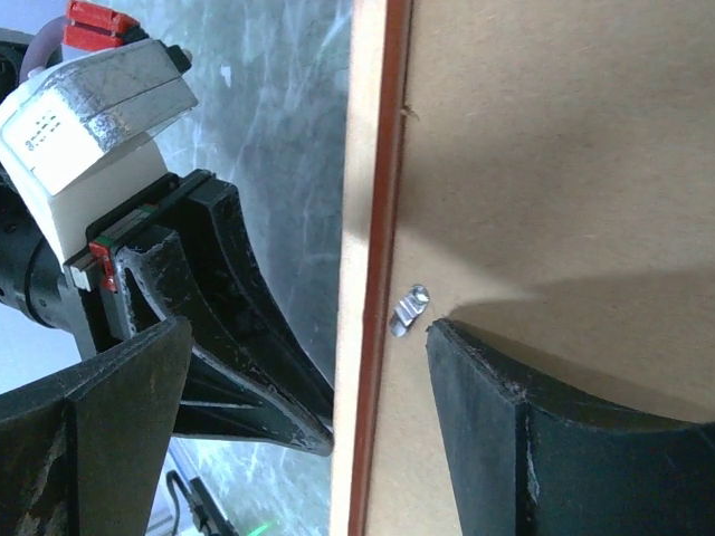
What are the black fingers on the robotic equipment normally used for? Gripping and holding objects.
What's the distance from my viewpoint to the backing board at <604, 145>? Answer in centimeters. 10.4
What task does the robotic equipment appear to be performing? It appears to be handling or working on a framed brown board with a small metal piece on it.
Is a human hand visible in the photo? No, no human hand is visible in the photo.
